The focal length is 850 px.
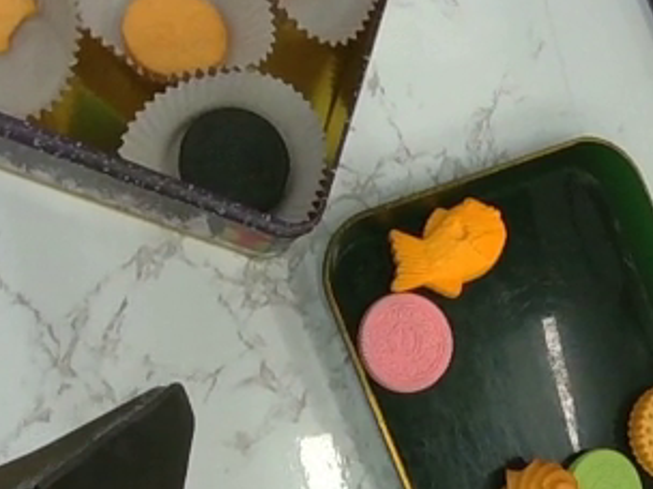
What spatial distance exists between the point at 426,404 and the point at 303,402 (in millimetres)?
56

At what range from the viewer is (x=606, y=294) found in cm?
41.9

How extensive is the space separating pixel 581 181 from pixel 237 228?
0.634 feet

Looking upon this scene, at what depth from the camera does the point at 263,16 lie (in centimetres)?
36.3

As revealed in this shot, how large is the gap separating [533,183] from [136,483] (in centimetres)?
33.0

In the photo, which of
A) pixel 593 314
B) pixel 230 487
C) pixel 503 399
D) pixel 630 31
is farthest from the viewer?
pixel 630 31

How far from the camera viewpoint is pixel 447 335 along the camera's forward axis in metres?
0.378

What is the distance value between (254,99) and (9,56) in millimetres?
94

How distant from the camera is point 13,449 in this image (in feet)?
1.072

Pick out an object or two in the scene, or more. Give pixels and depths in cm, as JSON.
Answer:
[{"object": "gold tin", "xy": [78, 146], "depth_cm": 30.7}]

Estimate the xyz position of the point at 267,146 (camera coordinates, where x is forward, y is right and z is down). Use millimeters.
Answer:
(364, -24, -41)

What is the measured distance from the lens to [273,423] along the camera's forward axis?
357 mm

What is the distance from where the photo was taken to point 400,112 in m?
0.409

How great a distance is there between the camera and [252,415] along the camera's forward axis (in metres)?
0.356

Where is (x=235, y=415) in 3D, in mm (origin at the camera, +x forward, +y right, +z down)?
(354, -37, 71)

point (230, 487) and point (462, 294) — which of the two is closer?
point (230, 487)

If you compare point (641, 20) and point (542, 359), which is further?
point (641, 20)

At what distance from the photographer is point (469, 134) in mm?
418
